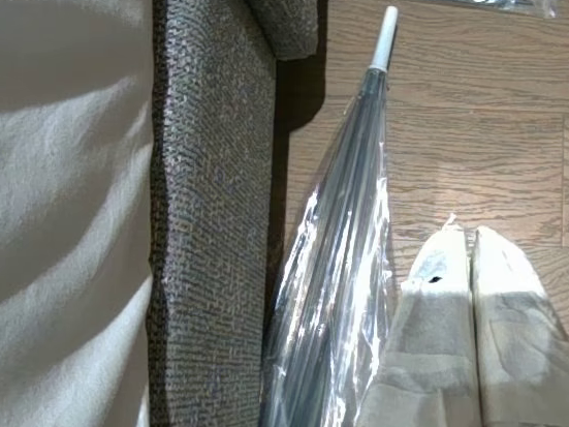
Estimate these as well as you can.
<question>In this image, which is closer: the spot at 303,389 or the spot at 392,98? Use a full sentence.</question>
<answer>Comparing the spot at 303,389 with the spot at 392,98, the nearer to the camera is the spot at 303,389.</answer>
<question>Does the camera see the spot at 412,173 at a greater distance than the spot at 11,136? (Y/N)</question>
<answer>Y</answer>
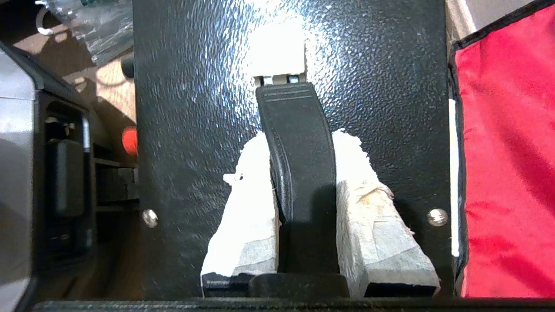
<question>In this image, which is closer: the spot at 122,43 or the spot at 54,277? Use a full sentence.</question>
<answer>Comparing the spot at 122,43 with the spot at 54,277, the nearer to the camera is the spot at 54,277.</answer>
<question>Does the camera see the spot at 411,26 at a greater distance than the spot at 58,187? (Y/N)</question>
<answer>N</answer>
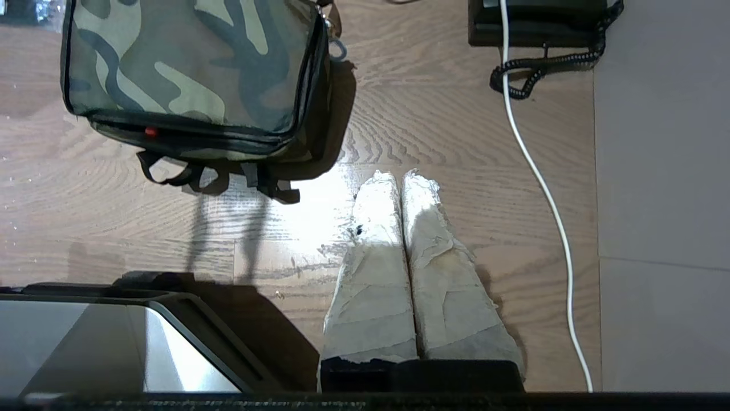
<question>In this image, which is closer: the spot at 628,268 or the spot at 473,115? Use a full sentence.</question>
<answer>Comparing the spot at 628,268 with the spot at 473,115, the nearer to the camera is the spot at 628,268.</answer>
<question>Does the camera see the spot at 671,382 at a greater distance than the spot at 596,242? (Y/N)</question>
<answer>N</answer>
